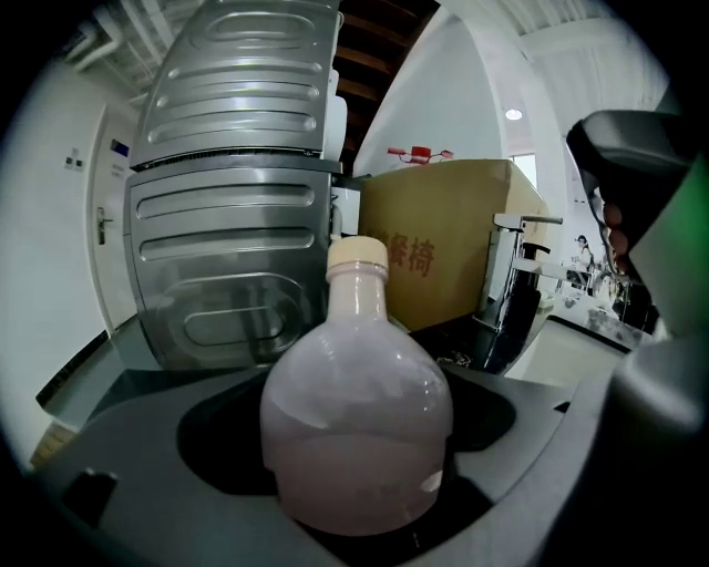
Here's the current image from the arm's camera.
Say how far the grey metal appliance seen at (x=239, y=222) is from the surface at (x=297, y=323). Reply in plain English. 267 mm
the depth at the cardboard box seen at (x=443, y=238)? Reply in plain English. About 329 mm from the camera.
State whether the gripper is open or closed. Partly open.
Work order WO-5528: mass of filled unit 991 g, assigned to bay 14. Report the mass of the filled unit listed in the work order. The listed mass of the filled unit is 991 g.
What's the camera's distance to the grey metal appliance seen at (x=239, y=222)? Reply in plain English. I'd estimate 291 mm.
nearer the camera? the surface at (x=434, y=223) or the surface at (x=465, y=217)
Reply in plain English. I'd say the surface at (x=465, y=217).
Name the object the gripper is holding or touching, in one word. Bottle
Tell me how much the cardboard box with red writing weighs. I can't tell the box's weight from a photo.
